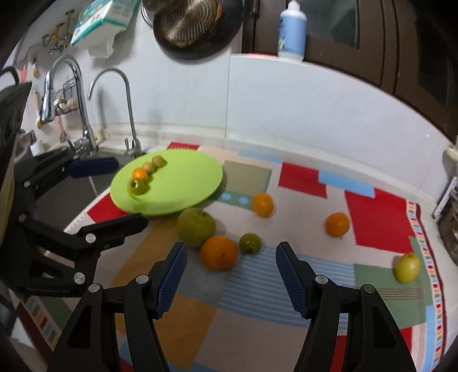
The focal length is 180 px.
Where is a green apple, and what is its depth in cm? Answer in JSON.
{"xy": [196, 227], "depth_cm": 19.6}
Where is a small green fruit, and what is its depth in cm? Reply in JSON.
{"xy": [250, 243], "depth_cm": 20.5}
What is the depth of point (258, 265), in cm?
20.5
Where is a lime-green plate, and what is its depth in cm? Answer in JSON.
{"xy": [183, 183], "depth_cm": 31.9}
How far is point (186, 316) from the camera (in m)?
0.149
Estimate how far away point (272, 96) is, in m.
0.328
